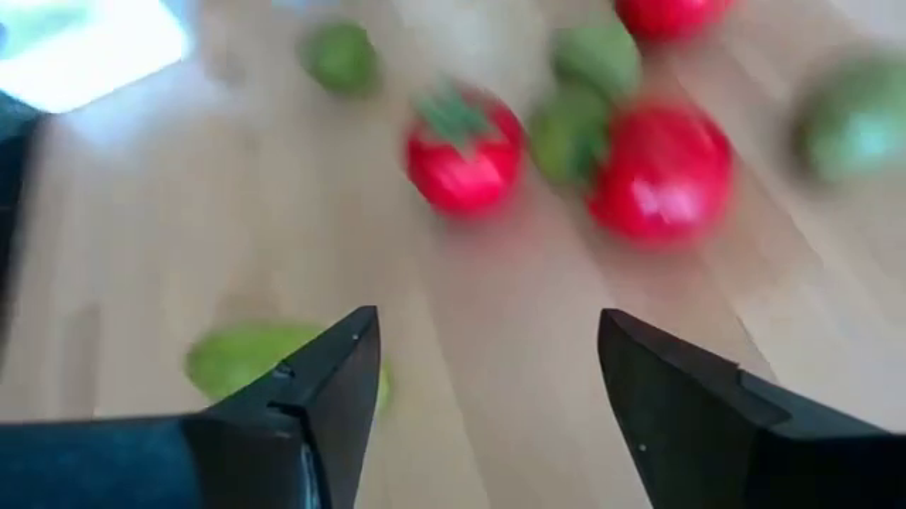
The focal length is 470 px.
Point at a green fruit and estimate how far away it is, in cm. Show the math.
Position in the image: (851, 136)
Endpoints: (851, 60), (851, 174)
Span in the image = 174 − 60 = 114 px
True span ≈ 5.1 cm
Distance from the camera = focal length × true span ÷ span in the image = 470 × 5.1 ÷ 114 = 21.0 cm
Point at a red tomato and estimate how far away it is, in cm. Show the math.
Position in the image: (658, 198)
Endpoints: (645, 243), (686, 107)
Span in the image = √((686 − 645)² + (243 − 107)²) = 142 px
True span ≈ 6.1 cm
Distance from the camera = focal length × true span ÷ span in the image = 470 × 6.1 ÷ 142 = 20.2 cm
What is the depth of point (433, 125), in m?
0.23
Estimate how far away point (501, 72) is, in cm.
31.7
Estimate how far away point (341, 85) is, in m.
0.34
